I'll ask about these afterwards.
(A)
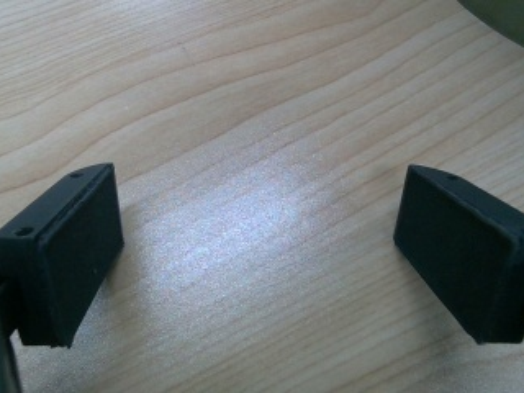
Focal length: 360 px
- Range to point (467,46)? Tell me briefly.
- Around 5.6 inches.
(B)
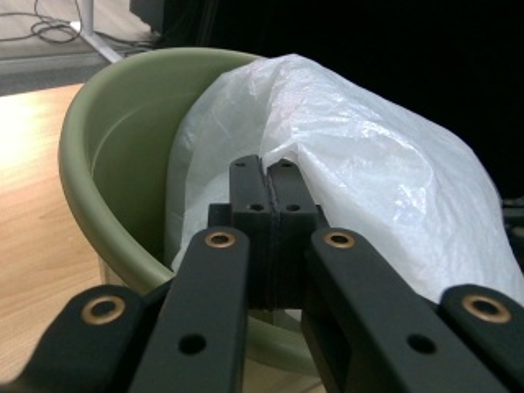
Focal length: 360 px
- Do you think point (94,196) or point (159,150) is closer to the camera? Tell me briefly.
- Point (94,196) is closest.
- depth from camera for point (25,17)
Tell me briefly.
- It's roughly 71.8 inches from the lens.
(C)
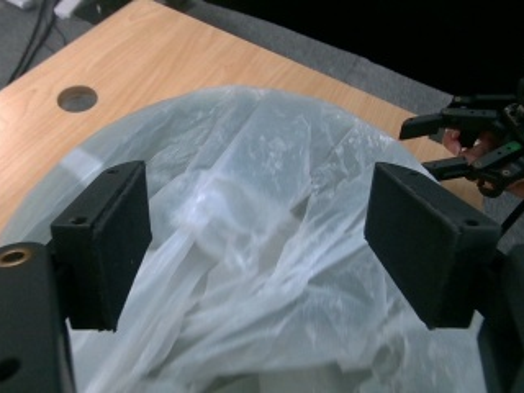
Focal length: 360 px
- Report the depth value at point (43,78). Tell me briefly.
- That's 17.7 inches.
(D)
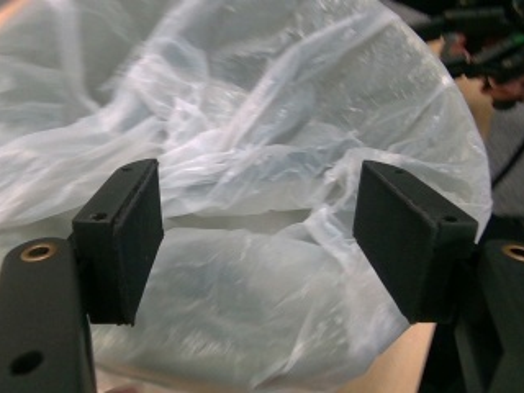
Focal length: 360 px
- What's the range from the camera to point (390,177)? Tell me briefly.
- Looks like 3.8 inches.
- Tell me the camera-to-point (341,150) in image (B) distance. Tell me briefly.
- 4.9 inches.
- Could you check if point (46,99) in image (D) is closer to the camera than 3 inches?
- no
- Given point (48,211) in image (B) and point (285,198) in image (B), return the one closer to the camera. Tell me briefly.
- Point (285,198) in image (B), I think.
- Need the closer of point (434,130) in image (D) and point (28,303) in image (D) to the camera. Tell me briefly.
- Point (28,303) in image (D) is the nearer one.
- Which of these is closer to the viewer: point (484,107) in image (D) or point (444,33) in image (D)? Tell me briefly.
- Point (444,33) in image (D).
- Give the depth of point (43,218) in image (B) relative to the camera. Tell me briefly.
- Maybe 12.9 inches.
